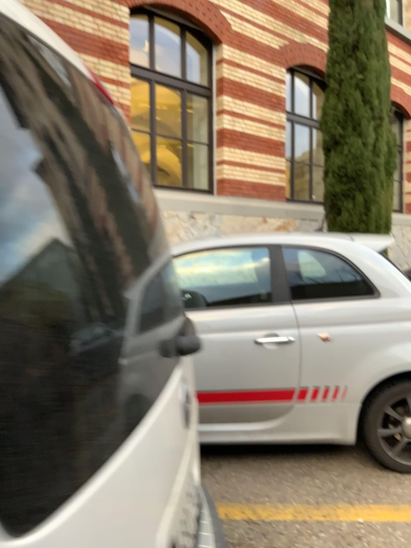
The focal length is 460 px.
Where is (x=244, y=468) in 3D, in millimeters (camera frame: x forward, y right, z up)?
(2768, 237, -1207)

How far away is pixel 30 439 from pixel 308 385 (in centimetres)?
249

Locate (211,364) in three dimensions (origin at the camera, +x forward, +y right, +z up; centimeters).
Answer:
(273, 4, -57)

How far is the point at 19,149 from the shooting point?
51 cm

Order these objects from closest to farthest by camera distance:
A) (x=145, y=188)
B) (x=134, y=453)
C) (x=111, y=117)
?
1. (x=134, y=453)
2. (x=111, y=117)
3. (x=145, y=188)

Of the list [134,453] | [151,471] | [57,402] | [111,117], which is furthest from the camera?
[111,117]

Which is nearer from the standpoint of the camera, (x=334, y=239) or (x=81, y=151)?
(x=81, y=151)

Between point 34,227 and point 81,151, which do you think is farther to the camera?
point 81,151

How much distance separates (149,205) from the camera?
992 mm

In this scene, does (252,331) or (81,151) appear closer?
(81,151)

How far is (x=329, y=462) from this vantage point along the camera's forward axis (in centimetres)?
283

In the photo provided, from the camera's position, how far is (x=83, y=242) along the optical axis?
0.56m

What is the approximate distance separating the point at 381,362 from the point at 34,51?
2.58 m

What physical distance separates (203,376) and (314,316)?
76 centimetres

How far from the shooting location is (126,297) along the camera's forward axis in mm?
700

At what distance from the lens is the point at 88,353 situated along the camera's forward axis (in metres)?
0.52

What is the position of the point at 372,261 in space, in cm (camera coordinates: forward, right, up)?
(287, 105, 4)

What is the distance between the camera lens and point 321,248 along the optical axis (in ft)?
9.59

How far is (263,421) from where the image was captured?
9.12ft

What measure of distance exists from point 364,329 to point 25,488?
2568 mm

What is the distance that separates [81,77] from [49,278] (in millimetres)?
440

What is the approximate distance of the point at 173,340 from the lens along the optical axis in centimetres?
94

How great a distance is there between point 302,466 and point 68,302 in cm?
266
